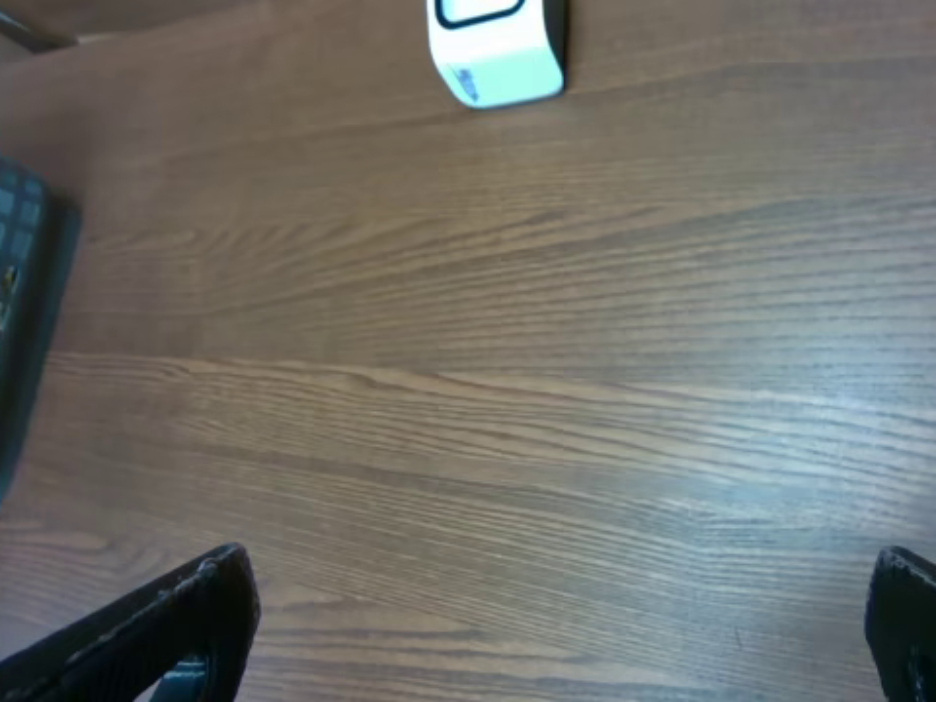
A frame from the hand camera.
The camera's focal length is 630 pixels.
The approach depth from the fingertips to the white barcode scanner is about 16 inches.
The horizontal and vertical correction to target the white barcode scanner is 2 inches to the left and 3 inches up.
